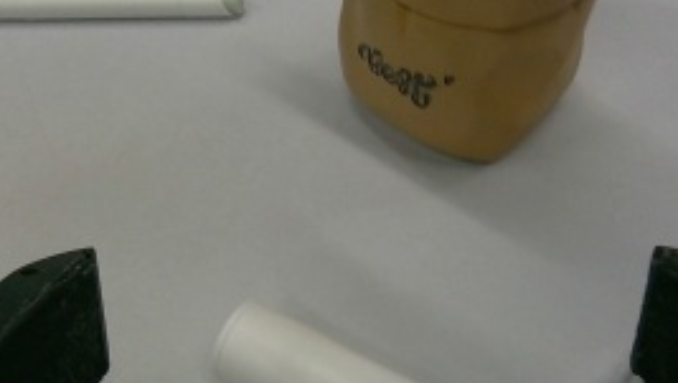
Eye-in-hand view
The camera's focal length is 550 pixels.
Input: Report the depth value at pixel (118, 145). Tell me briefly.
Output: Looks like 22.2 cm.
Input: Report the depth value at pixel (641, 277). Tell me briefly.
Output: Looks like 16.7 cm.
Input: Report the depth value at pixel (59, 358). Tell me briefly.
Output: Looks like 7.4 cm.
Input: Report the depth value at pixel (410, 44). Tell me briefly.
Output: Looks like 16.9 cm.
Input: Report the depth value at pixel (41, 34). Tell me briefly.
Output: Looks like 27.3 cm.
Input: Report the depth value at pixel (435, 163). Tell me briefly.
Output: Looks like 20.0 cm.
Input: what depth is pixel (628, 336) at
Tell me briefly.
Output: It's about 15.6 cm away.
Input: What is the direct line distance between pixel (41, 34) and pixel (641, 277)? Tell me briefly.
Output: approx 28.1 cm
